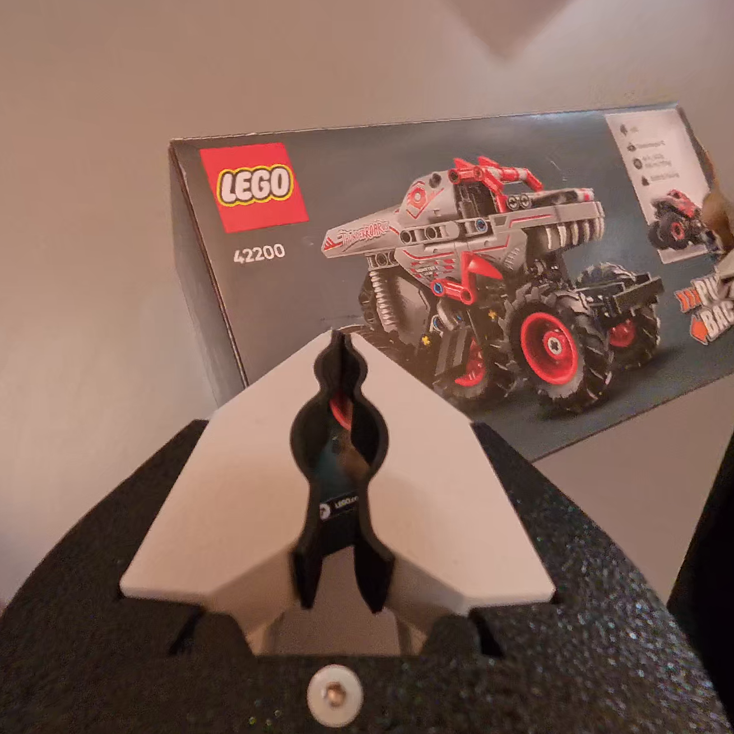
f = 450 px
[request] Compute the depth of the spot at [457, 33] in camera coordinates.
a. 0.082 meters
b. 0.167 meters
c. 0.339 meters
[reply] c
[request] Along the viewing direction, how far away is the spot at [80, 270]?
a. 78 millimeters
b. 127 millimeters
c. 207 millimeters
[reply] c
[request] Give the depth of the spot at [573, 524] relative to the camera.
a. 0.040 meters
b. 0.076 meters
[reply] b
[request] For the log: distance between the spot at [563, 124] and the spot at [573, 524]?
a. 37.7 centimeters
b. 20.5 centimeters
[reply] b
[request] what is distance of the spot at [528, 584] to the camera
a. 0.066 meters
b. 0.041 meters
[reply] a
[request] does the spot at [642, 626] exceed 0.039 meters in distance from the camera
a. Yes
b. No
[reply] a
